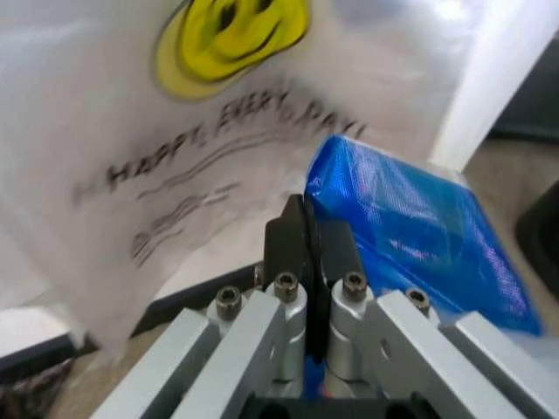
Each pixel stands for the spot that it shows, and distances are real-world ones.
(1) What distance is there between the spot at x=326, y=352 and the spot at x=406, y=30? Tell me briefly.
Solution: Close to 0.153 m.
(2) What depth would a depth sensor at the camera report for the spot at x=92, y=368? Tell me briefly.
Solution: Roughly 0.405 m from the viewpoint.
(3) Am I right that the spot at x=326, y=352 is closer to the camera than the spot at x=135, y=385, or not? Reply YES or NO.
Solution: NO
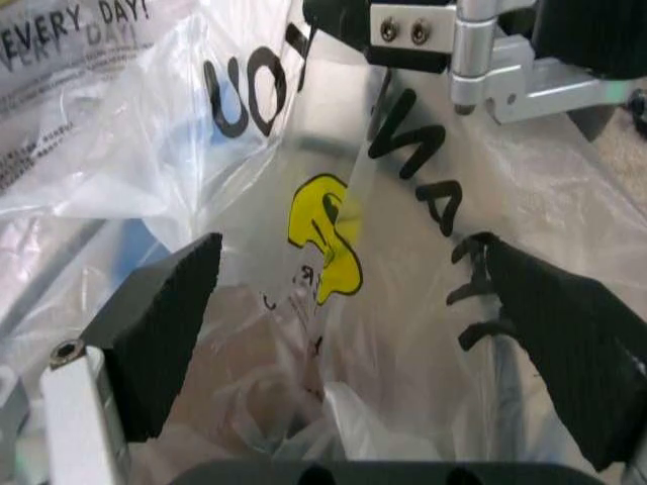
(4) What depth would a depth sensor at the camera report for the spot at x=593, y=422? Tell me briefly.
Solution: Roughly 0.076 m from the viewpoint.
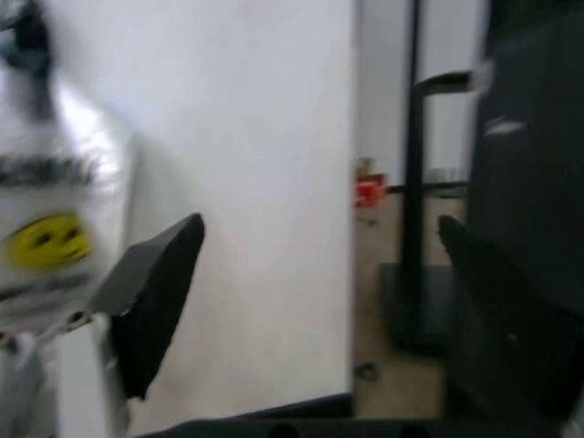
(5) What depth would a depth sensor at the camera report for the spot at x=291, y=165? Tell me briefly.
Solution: Roughly 0.547 m from the viewpoint.
